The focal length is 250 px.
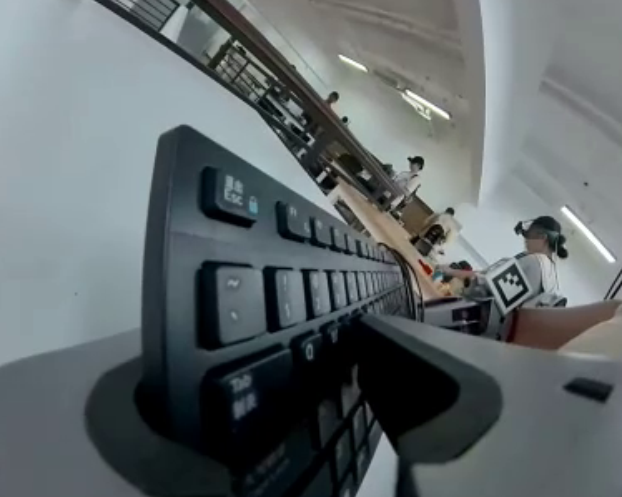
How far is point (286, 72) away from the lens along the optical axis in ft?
2.688

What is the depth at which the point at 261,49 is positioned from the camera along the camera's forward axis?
702 millimetres

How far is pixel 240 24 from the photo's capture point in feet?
1.975

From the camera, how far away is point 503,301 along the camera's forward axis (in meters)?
0.318
